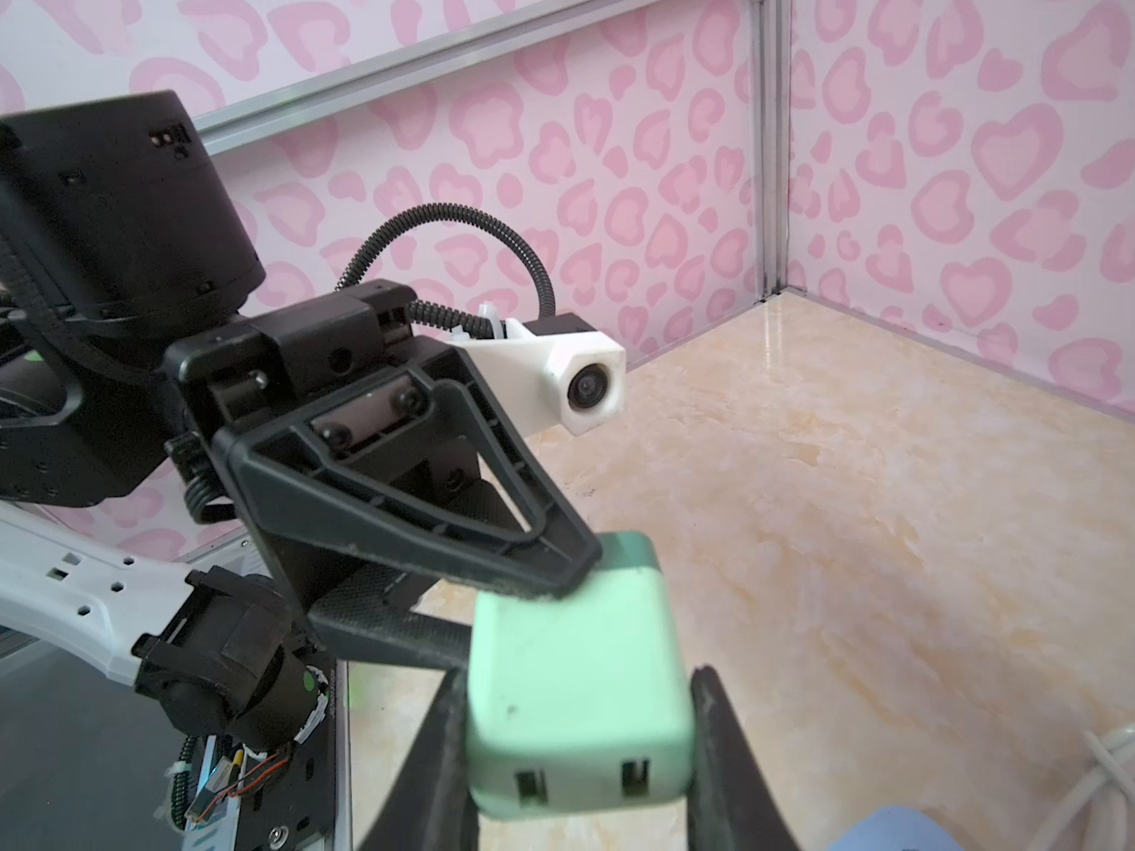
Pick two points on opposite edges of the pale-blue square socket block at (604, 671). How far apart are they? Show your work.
Real size ≈ 3.8 cm
Edge pixels: (468, 687), (683, 663)
Apparent size = sqrt((683 - 468)^2 + (687 - 663)^2) = 216 px
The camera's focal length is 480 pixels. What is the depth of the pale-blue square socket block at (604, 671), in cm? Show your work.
Depth = focal length * real size / apparent size = 480 * 3.8 / 216 = 8.4 cm
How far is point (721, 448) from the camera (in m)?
0.527
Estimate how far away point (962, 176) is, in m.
0.499
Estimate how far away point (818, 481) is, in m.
0.458
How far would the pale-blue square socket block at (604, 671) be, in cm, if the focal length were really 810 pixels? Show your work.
Depth = focal length * real size / apparent size = 810 * 3.8 / 216 = 14.2 cm
